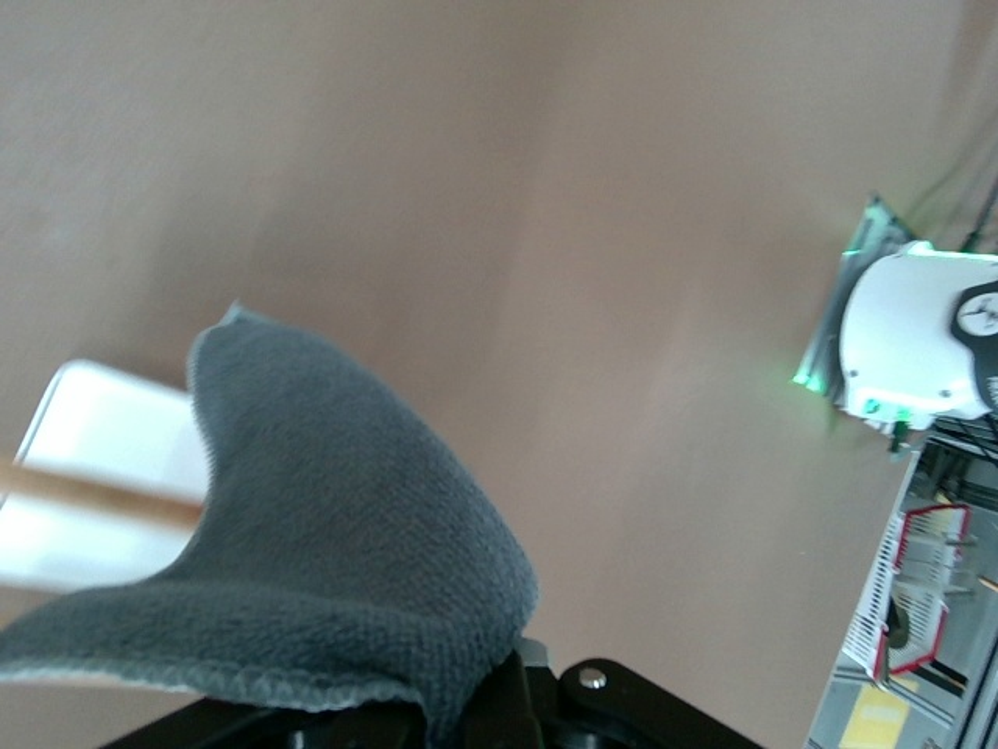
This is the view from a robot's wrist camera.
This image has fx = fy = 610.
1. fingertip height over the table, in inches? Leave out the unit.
8.3
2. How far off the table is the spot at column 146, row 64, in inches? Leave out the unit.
0.0
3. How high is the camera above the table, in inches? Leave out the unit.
13.6
